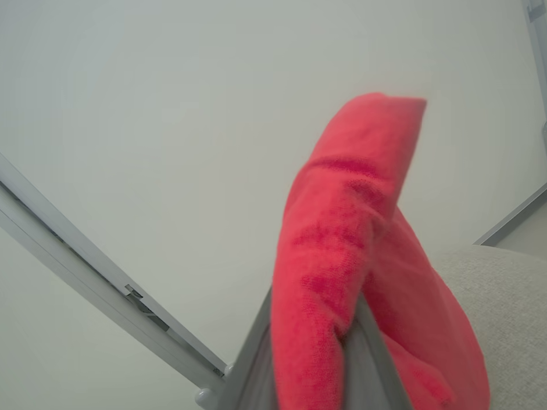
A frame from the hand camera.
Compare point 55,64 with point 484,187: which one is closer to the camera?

point 55,64

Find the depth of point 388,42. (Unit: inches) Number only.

19.9

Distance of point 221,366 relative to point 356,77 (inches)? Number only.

25.3

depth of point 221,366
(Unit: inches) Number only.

24.3

